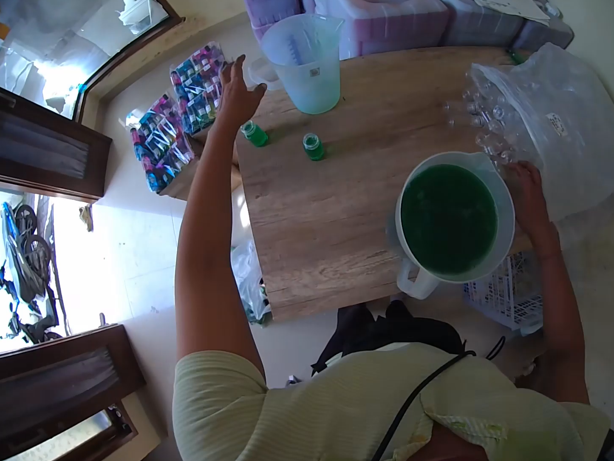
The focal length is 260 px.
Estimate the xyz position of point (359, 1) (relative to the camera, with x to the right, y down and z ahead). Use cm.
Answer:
(11.5, -54.8, 44.0)

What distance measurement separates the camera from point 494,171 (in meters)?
0.287

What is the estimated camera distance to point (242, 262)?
101.5 cm

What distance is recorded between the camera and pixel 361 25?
47.2cm

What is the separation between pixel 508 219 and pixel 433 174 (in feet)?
0.430

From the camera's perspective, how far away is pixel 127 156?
1569 mm

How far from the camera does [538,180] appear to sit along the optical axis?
1.013 feet

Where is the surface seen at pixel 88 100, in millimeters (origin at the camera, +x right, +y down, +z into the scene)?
(-1899, -1106, 1445)

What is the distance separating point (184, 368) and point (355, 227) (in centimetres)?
45.1

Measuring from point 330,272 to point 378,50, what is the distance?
1.945ft

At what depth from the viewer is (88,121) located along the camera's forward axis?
1542mm

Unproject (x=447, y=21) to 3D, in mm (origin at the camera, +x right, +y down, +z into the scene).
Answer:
(357, -550, 448)

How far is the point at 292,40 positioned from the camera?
450 millimetres

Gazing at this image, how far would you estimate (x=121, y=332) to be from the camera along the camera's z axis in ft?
4.604

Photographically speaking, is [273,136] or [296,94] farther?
[273,136]

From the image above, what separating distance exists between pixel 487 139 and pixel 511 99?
4.95 inches

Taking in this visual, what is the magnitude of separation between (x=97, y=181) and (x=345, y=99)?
6.689 ft

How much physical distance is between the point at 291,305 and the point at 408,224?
32.4cm

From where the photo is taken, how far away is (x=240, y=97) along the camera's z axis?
0.373 m
